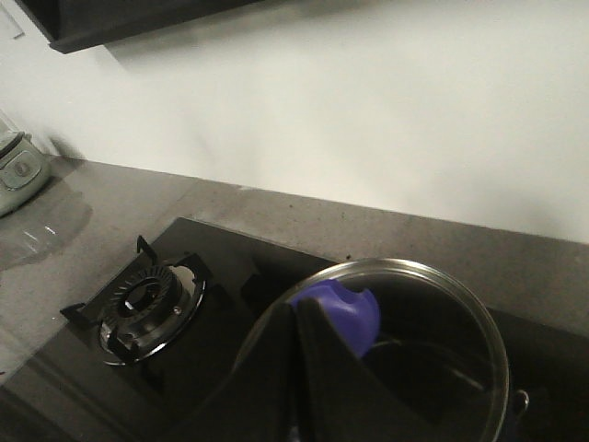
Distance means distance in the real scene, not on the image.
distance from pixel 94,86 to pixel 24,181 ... 529 millimetres.
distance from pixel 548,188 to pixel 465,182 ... 82 millimetres.
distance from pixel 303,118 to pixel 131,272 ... 403 millimetres.
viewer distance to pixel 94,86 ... 924 millimetres.
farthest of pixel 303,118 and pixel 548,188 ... Pixel 303,118.
